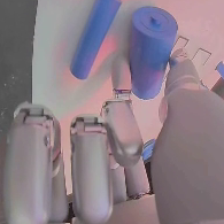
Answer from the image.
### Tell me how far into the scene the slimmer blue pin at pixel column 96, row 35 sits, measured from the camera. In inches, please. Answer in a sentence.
Measured from the camera, the slimmer blue pin at pixel column 96, row 35 is 4 inches away.

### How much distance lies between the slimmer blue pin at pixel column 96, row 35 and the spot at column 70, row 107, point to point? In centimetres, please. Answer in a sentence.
A string stretched from the slimmer blue pin at pixel column 96, row 35 to the spot at column 70, row 107 would measure 7 centimetres.

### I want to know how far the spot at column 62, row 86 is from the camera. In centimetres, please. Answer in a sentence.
The spot at column 62, row 86 lies at roughly 13 centimetres from the camera.

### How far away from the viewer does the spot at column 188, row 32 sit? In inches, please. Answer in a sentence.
From the lens, the spot at column 188, row 32 is about 6 inches away.

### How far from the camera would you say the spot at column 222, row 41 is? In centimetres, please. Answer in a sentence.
In this image, the depth of the spot at column 222, row 41 is roughly 19 centimetres.

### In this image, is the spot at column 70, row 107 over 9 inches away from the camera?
No

